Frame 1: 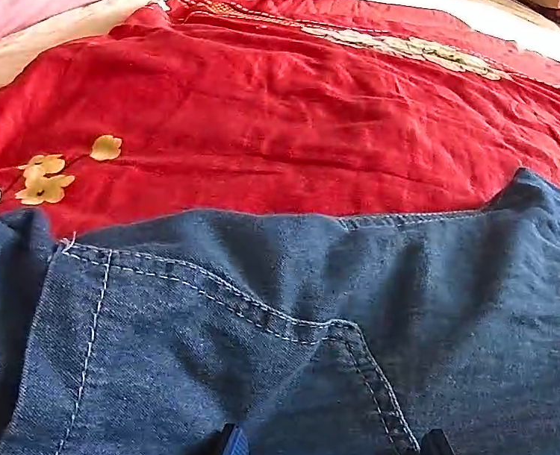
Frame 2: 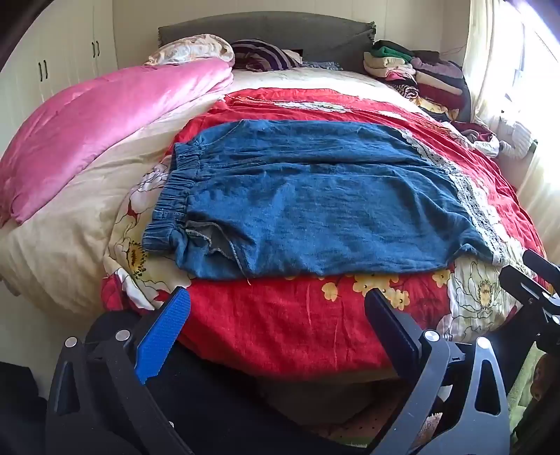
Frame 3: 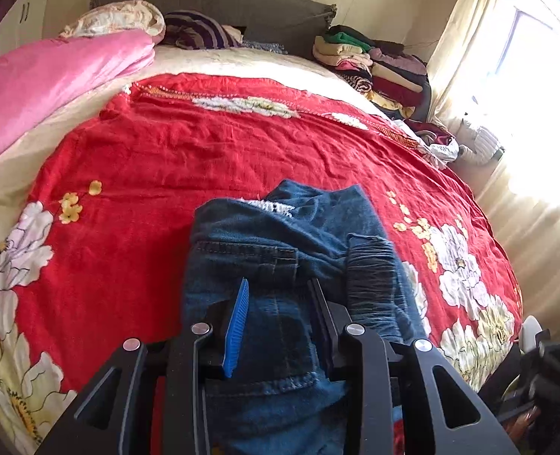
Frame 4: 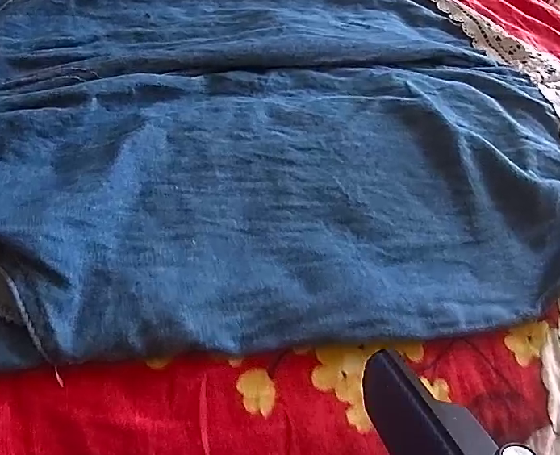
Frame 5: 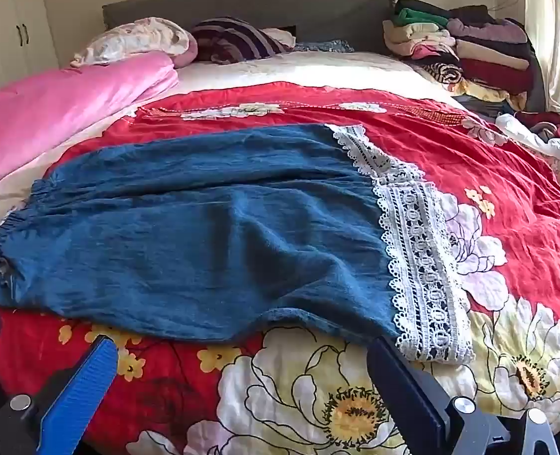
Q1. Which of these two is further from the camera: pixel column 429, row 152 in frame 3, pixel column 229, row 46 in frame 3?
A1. Pixel column 229, row 46 in frame 3.

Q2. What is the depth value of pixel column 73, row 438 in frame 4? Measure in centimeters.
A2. 15.1 centimetres.

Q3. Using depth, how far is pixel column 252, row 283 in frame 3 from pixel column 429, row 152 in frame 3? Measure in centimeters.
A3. 62.7 centimetres.

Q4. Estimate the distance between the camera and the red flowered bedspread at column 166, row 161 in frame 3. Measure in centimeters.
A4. 22.8 centimetres.

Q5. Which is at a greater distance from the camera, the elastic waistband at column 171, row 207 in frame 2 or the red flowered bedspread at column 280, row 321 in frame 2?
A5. The elastic waistband.

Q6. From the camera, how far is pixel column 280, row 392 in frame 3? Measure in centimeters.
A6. 9.2 centimetres.

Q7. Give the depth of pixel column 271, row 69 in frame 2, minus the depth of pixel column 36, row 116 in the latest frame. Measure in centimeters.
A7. 63.1 centimetres.

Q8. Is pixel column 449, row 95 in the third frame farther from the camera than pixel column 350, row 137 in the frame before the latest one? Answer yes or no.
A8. Yes.

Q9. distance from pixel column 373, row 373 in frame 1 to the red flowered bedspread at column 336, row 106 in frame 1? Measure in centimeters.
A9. 18.0 centimetres.

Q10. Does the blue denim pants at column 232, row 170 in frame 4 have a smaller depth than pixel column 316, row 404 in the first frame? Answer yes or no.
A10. No.

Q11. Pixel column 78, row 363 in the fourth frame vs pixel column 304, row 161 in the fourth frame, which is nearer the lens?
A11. Pixel column 78, row 363 in the fourth frame.

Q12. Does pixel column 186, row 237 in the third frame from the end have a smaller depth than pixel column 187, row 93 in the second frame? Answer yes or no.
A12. Yes.

